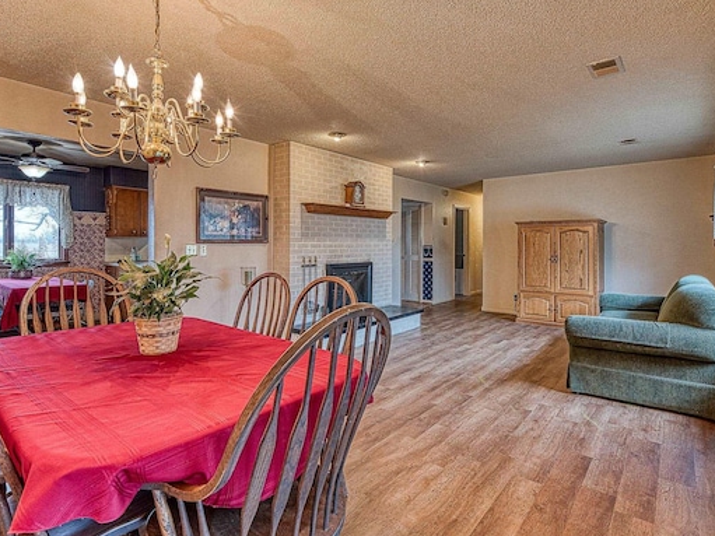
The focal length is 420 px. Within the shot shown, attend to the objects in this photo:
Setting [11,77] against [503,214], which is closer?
[11,77]

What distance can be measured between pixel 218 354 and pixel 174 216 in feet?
8.74

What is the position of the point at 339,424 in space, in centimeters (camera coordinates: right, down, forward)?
(-5, 40, 110)

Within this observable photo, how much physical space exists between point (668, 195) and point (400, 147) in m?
3.89

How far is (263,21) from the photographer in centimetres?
211

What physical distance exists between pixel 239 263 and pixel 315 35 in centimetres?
283

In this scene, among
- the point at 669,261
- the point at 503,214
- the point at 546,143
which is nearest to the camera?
the point at 546,143

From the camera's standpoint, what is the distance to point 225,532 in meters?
1.15

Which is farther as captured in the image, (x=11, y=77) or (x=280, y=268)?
(x=280, y=268)

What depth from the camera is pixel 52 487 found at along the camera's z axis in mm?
885

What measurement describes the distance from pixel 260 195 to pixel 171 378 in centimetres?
353

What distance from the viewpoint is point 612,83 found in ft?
9.80

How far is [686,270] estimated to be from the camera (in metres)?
5.85

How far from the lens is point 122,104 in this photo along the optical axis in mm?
1650

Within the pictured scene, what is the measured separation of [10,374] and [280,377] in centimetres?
117

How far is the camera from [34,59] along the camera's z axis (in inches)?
97.2

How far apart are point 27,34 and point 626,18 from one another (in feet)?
10.4

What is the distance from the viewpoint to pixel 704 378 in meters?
2.93

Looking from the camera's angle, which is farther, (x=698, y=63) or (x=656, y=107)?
(x=656, y=107)

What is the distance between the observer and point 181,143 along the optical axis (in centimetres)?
390

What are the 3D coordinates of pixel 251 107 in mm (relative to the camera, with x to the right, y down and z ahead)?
(-899, -1356, 3422)

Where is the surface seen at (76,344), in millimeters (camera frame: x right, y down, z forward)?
(-1266, 342, 1858)

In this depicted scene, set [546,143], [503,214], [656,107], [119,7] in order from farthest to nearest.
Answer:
[503,214], [546,143], [656,107], [119,7]
